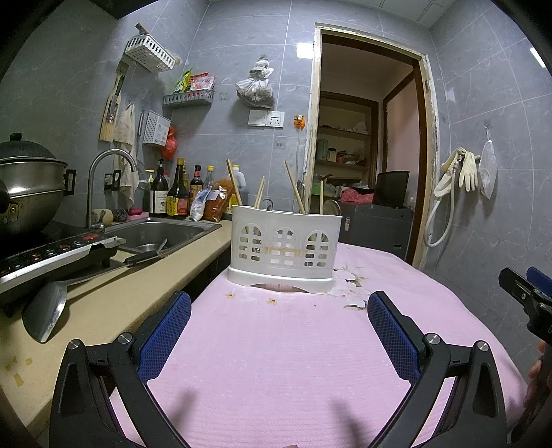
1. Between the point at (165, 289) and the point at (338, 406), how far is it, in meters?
approx. 0.278 meters
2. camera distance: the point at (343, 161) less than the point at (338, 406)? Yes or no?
no
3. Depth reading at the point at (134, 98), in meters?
approx. 0.613 meters
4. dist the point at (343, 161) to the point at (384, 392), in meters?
approx. 2.325 meters
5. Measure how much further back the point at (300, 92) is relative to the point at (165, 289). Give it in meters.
approx. 0.610 meters
